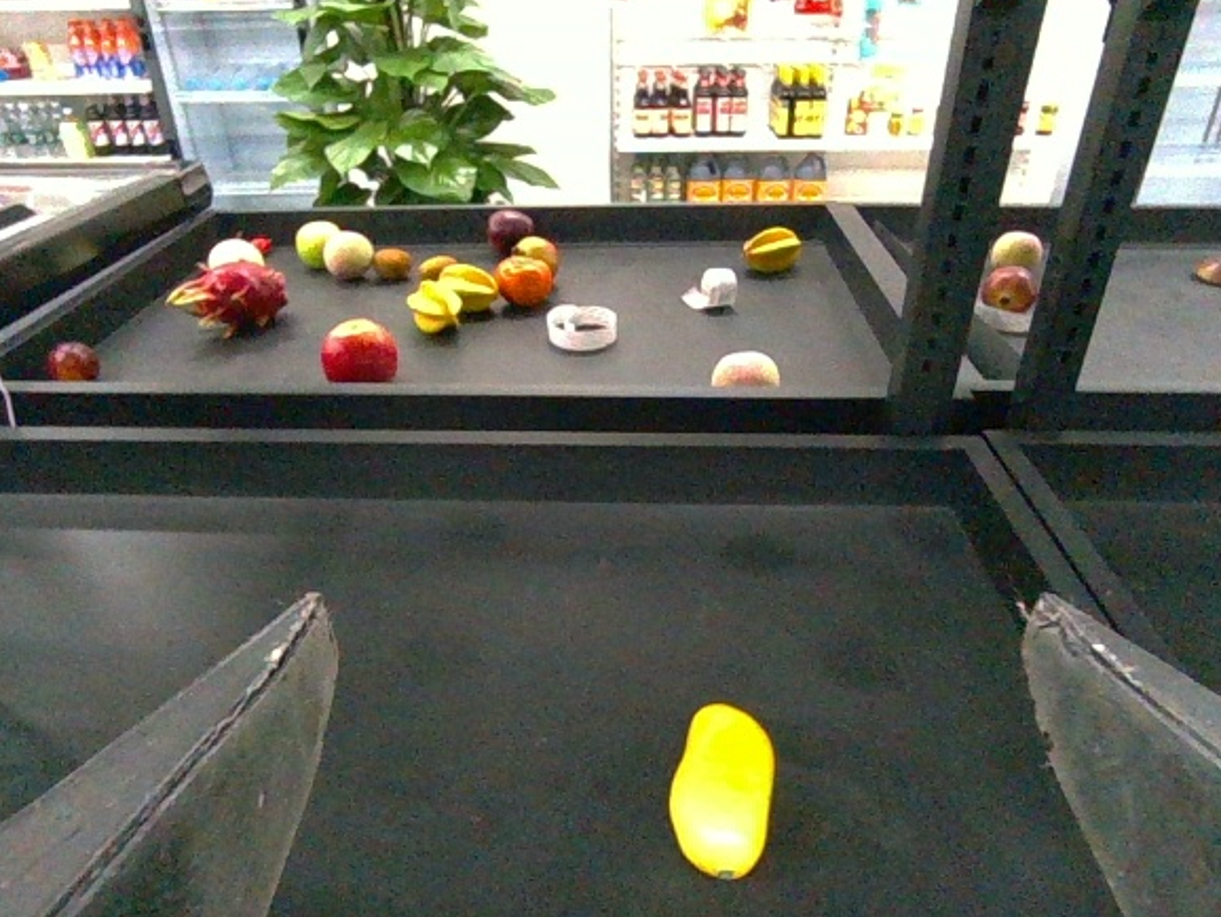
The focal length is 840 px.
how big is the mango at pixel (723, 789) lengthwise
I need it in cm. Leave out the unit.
10.7
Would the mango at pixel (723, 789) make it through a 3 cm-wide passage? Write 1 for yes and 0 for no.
0
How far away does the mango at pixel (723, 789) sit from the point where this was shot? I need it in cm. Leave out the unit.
50.8
